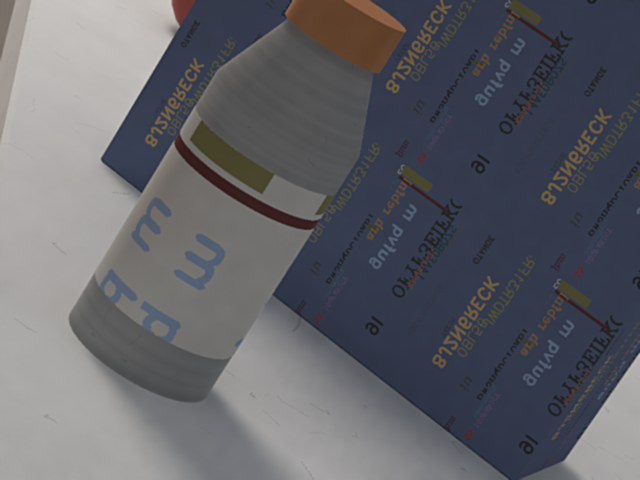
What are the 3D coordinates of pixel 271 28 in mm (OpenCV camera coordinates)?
(-17, -73, 655)

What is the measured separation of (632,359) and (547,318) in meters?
0.059

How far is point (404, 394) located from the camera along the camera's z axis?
2.091ft

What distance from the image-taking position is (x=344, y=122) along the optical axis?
0.501 metres

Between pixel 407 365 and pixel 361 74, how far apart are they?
6.32 inches

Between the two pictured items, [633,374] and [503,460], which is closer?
[503,460]

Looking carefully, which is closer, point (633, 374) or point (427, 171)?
point (427, 171)

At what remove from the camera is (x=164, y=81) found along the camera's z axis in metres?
0.672

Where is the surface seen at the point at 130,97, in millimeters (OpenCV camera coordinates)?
(-79, -59, 792)

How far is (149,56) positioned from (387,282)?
0.281 metres

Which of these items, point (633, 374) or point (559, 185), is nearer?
point (559, 185)

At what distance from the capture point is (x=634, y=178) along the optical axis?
605mm

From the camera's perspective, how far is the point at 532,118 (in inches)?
24.35

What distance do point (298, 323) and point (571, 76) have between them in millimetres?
124

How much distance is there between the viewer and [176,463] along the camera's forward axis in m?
0.481

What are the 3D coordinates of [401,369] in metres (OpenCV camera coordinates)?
(0.027, 0.043, 0.638)

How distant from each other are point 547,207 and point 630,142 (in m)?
0.034

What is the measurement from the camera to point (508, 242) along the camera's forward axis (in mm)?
622

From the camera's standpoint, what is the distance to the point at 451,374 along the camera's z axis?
2.069 feet

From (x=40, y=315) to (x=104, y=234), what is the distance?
0.096 m

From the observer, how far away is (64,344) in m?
0.509
